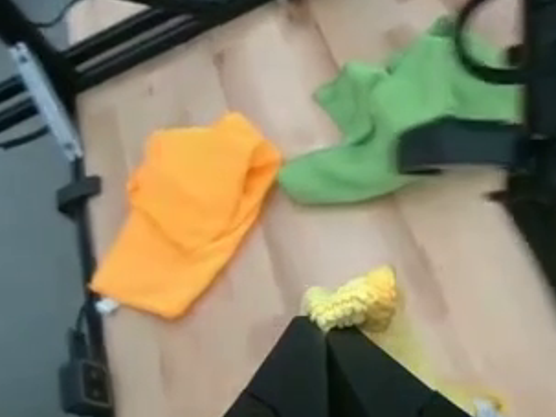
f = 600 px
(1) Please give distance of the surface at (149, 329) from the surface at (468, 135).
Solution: 17.5 inches
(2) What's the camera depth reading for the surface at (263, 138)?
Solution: 25.3 inches
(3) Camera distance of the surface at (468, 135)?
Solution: 10.4 inches
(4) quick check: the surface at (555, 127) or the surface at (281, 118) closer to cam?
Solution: The surface at (555, 127)
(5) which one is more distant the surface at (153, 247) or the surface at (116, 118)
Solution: The surface at (116, 118)
